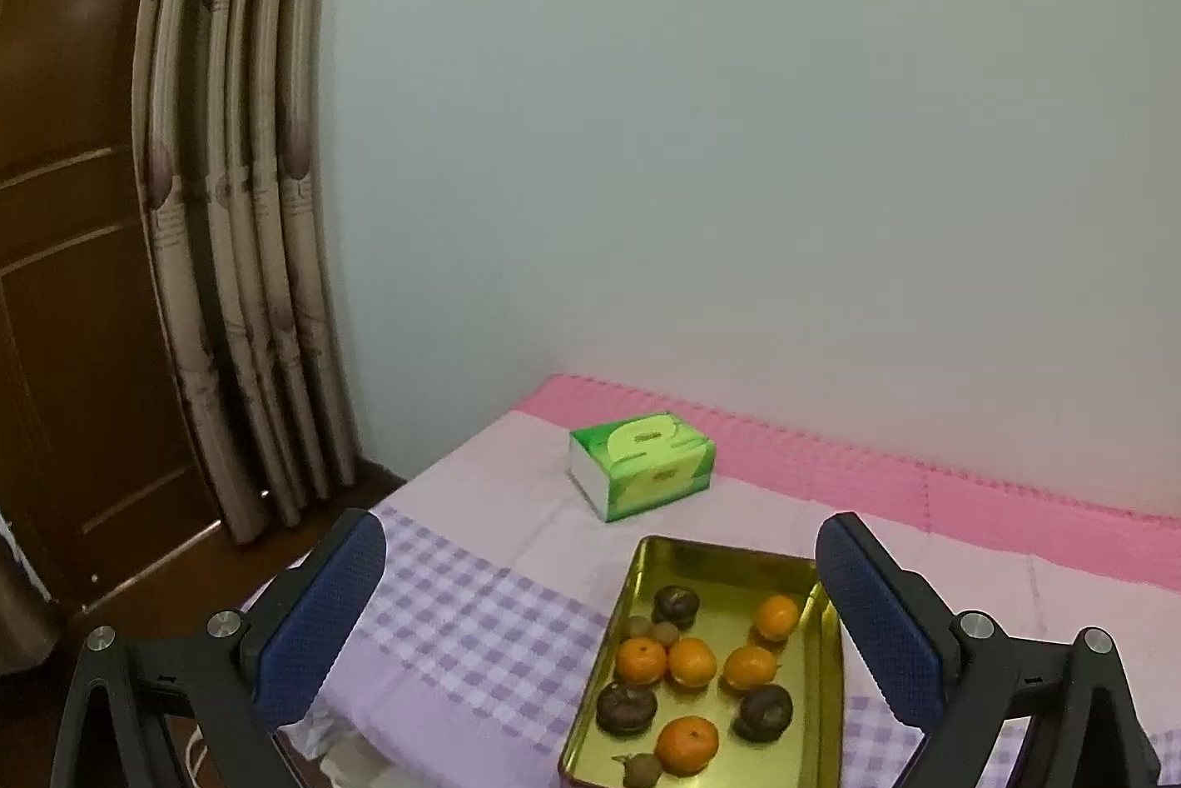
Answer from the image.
the green tissue box at (642,463)/the gold metal tray at (815,781) closer to camera ... The gold metal tray.
the green tissue box at (642,463) real-world length ... 6.3 inches.
the green tissue box at (642,463) breadth ... 4.0 inches.
